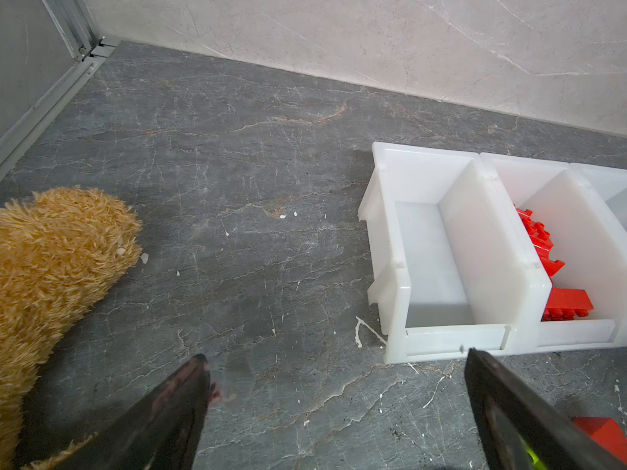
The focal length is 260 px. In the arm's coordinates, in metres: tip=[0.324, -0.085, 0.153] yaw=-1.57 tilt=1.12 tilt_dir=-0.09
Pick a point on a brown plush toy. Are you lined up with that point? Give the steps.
Brown plush toy: pixel (53, 248)
Where the gripper would land if lowered vertically: (308, 406)
Error right in the image ≈ -0.159 m
Error up in the image ≈ 0.065 m
Image right, in the arm's axes = (cos(yaw), sin(yaw)) = (cos(-1.57), sin(-1.57)) = (0.001, -1.000)
Image up, in the arm's axes = (-sin(yaw), cos(yaw)) = (1.000, 0.001)
Move = error right · image right + error up · image up = -0.159 · (0.001, -1.000) + 0.065 · (1.000, 0.001) = (0.065, 0.159) m
Target = tip + move = (0.324, -0.085) + (0.065, 0.159) = (0.389, 0.074) m
Distance to move = √(0.065² + 0.159²) = 0.172 m
Lined up (within 0.02 m)? 0.172 ≥ 0.02, so no
